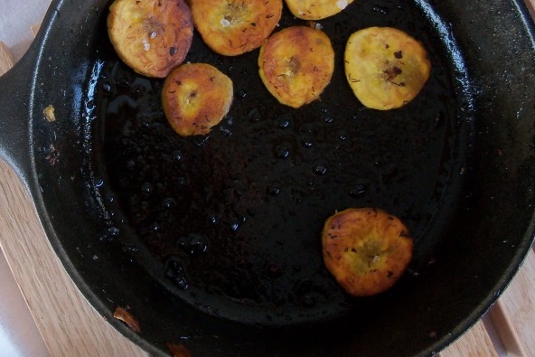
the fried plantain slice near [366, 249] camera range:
15 inches.
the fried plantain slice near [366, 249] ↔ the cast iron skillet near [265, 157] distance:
2 inches.
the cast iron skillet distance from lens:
16 inches.
